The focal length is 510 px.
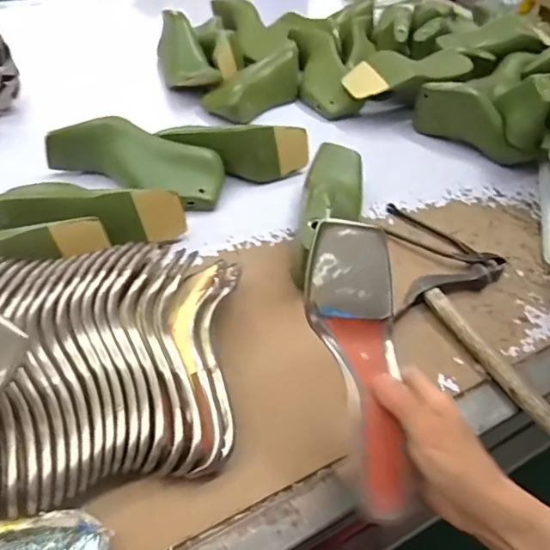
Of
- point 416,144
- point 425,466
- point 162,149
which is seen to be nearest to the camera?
point 425,466

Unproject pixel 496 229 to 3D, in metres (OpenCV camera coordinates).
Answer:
(0.305, -0.062, 0.698)

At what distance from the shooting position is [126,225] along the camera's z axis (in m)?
0.577

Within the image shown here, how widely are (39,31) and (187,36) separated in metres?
0.515

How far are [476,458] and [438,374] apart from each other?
0.175 metres

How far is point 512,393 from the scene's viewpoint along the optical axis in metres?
0.495

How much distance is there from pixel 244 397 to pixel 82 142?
14.90 inches

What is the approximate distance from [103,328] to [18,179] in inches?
16.30

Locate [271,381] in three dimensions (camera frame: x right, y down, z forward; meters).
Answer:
(-0.003, 0.119, 0.565)

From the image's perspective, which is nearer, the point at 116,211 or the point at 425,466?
the point at 425,466

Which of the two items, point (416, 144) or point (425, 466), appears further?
point (416, 144)

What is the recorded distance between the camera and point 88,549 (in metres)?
0.371

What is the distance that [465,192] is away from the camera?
76.0cm

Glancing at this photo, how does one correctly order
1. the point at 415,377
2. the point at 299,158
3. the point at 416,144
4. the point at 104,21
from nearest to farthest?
the point at 415,377 → the point at 299,158 → the point at 416,144 → the point at 104,21

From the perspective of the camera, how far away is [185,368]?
45.9cm

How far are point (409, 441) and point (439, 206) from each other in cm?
44.7

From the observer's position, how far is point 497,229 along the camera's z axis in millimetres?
701

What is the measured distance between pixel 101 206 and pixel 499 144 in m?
0.588

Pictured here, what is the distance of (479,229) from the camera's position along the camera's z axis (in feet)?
2.292

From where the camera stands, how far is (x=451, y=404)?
37.6cm

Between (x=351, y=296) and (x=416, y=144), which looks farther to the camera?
(x=416, y=144)

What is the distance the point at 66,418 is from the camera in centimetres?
40.9

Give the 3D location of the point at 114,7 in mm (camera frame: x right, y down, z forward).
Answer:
(-392, -655, 1241)
